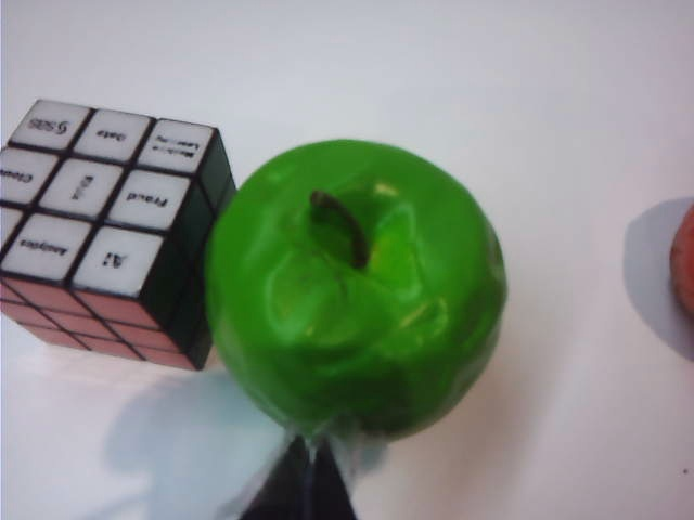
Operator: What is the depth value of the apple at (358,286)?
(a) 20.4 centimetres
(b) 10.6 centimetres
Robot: b
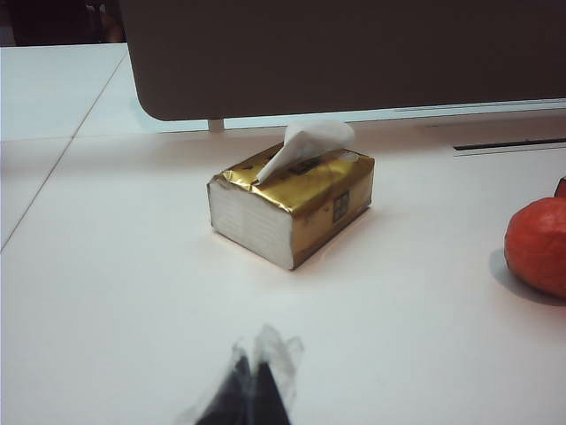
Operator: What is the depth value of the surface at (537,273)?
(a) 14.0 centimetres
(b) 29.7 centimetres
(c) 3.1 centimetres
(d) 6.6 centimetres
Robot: b
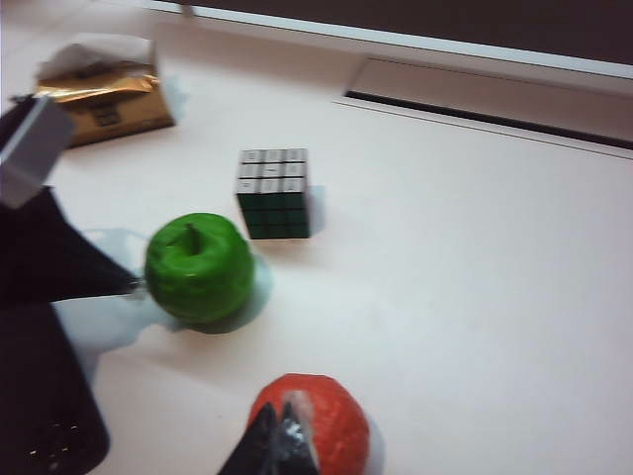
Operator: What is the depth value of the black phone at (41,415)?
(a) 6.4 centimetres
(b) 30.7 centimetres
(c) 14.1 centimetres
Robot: b
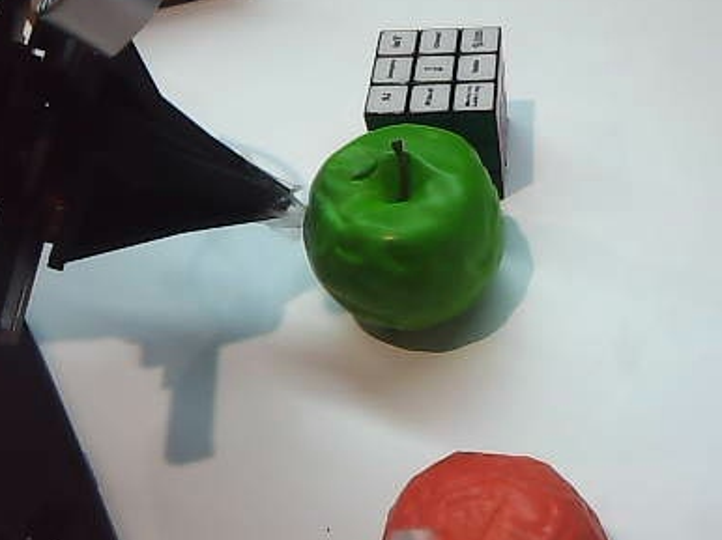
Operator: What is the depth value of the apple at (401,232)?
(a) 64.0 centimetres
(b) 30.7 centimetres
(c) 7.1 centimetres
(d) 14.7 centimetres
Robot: b
